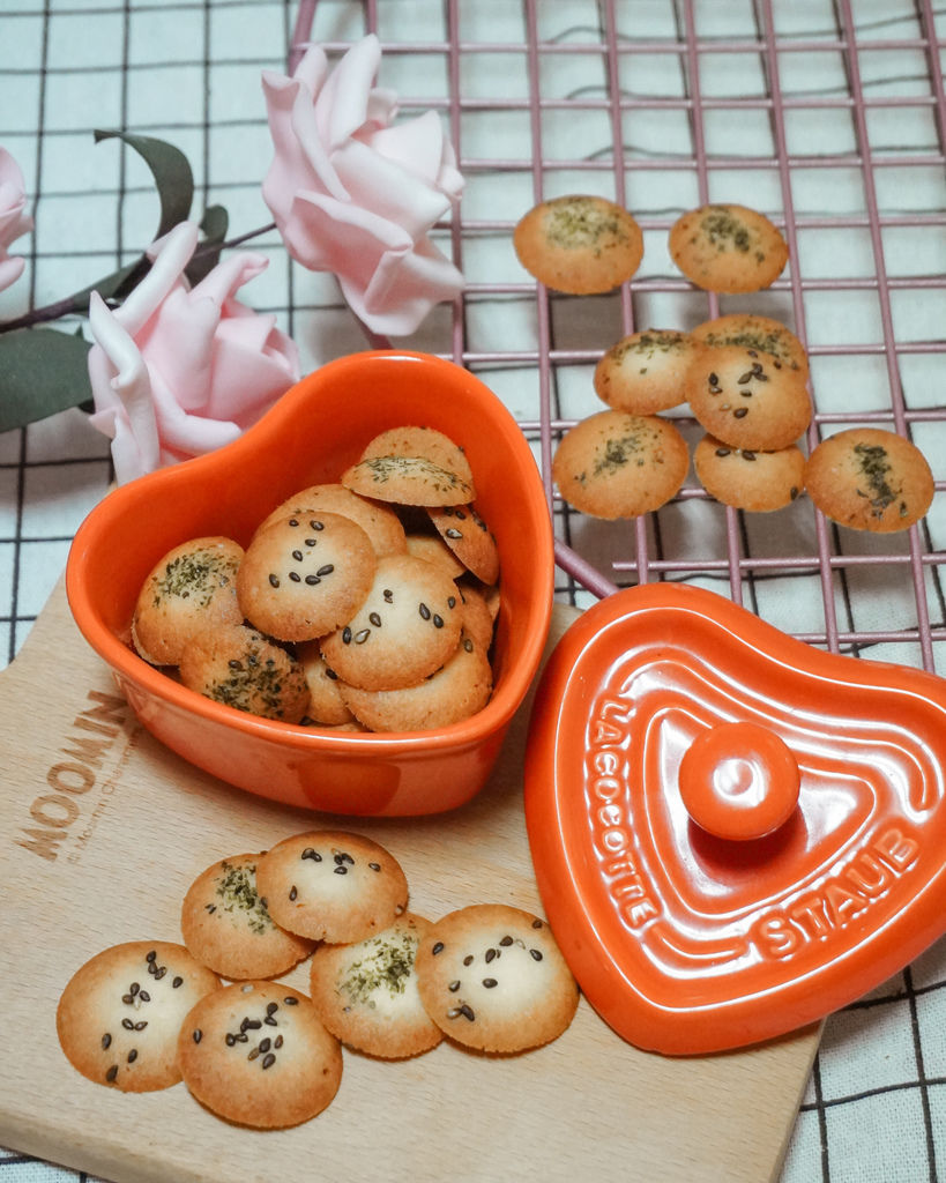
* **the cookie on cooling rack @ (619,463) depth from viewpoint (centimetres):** 46.1
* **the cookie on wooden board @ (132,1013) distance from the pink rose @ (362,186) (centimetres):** 20.1
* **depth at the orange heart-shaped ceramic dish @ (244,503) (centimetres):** 45.2
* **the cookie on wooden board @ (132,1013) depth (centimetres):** 42.4
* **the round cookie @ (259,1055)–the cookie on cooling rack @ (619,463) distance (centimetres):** 15.9
